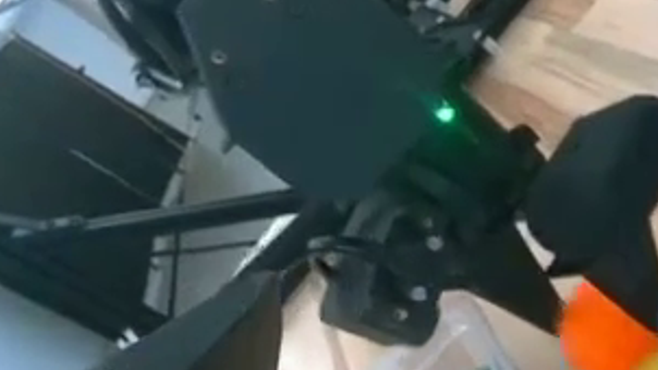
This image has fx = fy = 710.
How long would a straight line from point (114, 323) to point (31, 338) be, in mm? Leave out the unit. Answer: 3700
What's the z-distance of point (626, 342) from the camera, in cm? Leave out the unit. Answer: 30.5
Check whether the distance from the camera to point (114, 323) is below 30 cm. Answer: No
